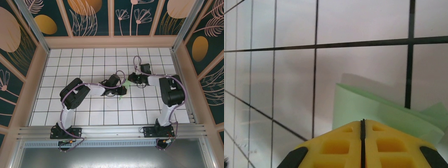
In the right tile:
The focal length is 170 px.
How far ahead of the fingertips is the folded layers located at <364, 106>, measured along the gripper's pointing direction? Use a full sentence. Moving straight along its axis, the tool tip reaches the level of the folded layers located at <364, 106> after 1.3 in.
